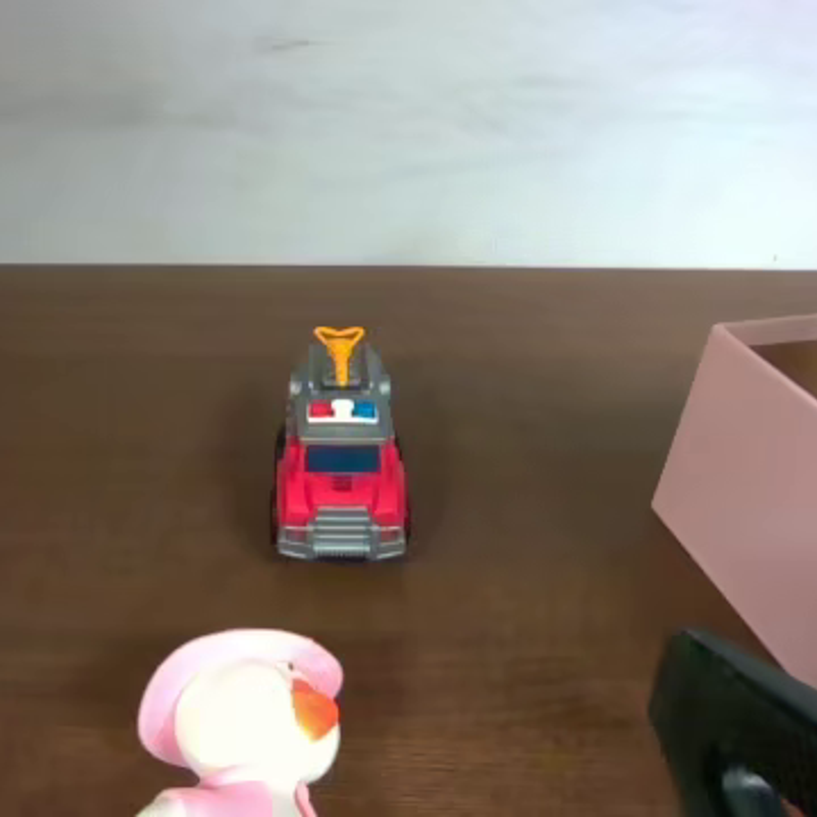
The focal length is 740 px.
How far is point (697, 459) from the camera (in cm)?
32.9
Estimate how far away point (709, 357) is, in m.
0.319
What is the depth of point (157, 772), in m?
0.260
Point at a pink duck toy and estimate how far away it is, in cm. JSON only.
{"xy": [241, 711], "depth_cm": 22.9}
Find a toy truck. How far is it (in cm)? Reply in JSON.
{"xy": [341, 498], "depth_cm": 32.5}
